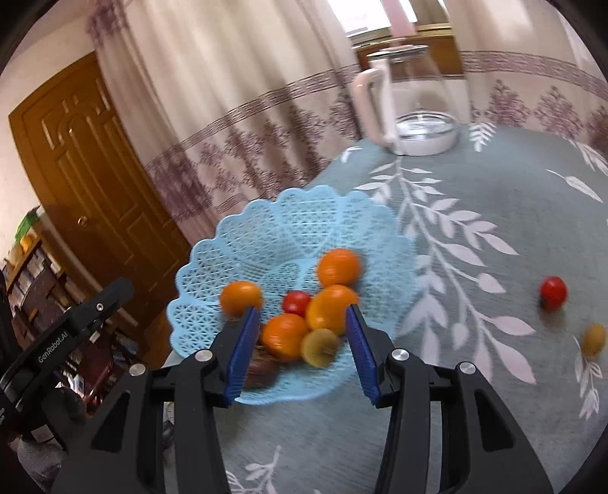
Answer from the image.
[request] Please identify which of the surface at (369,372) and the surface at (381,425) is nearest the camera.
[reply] surface at (369,372)
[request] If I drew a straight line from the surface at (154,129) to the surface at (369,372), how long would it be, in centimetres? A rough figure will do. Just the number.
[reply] 150
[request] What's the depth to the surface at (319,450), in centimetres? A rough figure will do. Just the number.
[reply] 12
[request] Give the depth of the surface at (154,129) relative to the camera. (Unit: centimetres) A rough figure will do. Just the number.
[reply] 103
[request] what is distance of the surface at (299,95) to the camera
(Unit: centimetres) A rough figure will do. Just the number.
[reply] 56
